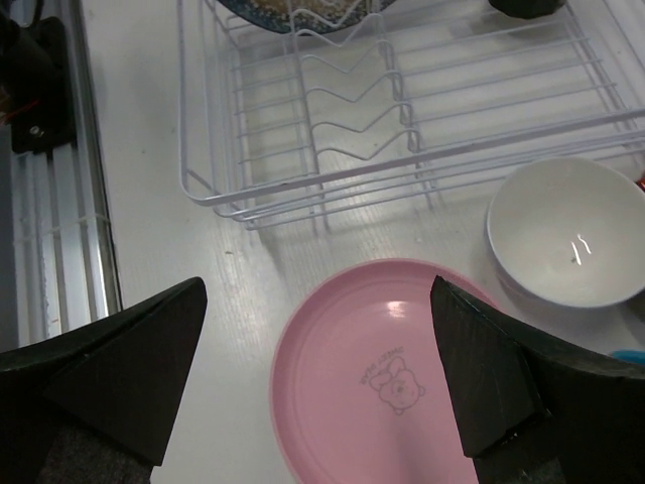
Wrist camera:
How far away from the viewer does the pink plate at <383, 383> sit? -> 0.317 meters
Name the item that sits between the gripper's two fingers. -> A pink plate
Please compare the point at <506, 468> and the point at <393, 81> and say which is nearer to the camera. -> the point at <506, 468>
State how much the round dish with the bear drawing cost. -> The photo can't show what the dish cost, so I can't tell.
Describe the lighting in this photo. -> Rather dim, with small glossy reflections
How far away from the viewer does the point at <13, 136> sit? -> 0.445 meters
